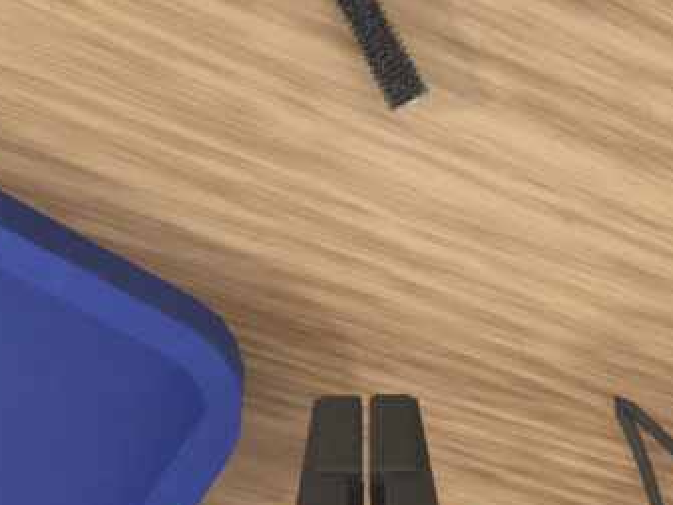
**From the camera, how far is pixel (136, 140), in centimeters? Digits only.**
14.6

**Please give distance of pixel (96, 325) from pixel (636, 156). (Unit: centimeters) Digits only.**
13.3

**Give me the direct distance from pixel (606, 209) to pixel (224, 120). (Unit: centimeters) Digits only.**
9.3

**Distance from pixel (122, 253) to pixel (419, 356), in centimeters? Digits only.**
7.5

